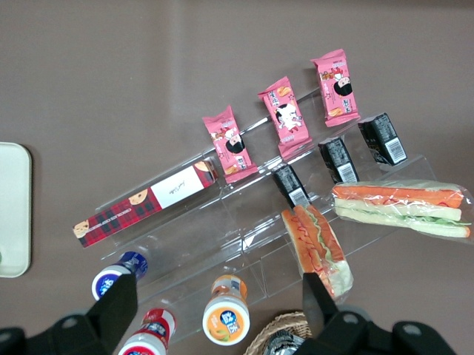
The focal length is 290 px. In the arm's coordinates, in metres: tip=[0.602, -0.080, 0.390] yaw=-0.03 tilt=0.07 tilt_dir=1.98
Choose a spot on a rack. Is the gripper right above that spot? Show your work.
Rack: pixel (244, 237)
Where the gripper would land: (242, 192)
Gap right in the image ≈ 0.002 m
Gap up in the image ≈ -0.089 m
Image right, in the arm's axes = (cos(yaw), sin(yaw)) = (cos(-0.03), sin(-0.03)) = (1.000, -0.030)
Image up, in the arm's axes = (-sin(yaw), cos(yaw)) = (0.030, 1.000)
Move = gap right × image right + gap up × image up = 0.002 × (1.000, -0.030) + (-0.089) × (0.030, 1.000) = (-0.001, -0.089) m
New position = tip + move = (0.602, -0.080) + (-0.001, -0.089) = (0.601, -0.169) m
Length of the move = √((-0.001)² + (-0.089)²) = 0.089 m
Lined up (within 0.02 m)? 0.089 ≥ 0.02, so no
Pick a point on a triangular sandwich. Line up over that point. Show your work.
Triangular sandwich: pixel (404, 205)
Where the gripper would land: (242, 192)
Gap right in the image ≈ 0.195 m
Gap up in the image ≈ 0.005 m (measured in the arm's xy plane; from this camera angle, the point appears below the landing spot)
Image right, in the arm's axes = (cos(yaw), sin(yaw)) = (cos(-0.03), sin(-0.03)) = (1.000, -0.030)
Image up, in the arm's axes = (-sin(yaw), cos(yaw)) = (0.030, 1.000)
Move = gap right × image right + gap up × image up = 0.195 × (1.000, -0.030) + 0.005 × (0.030, 1.000) = (0.195, -0.001) m
New position = tip + move = (0.602, -0.080) + (0.195, -0.001) = (0.797, -0.081) m
Length of the move = √(0.195² + (-0.001)²) = 0.195 m
Already lined up (within 0.02 m)? 0.195 ≥ 0.02, so no
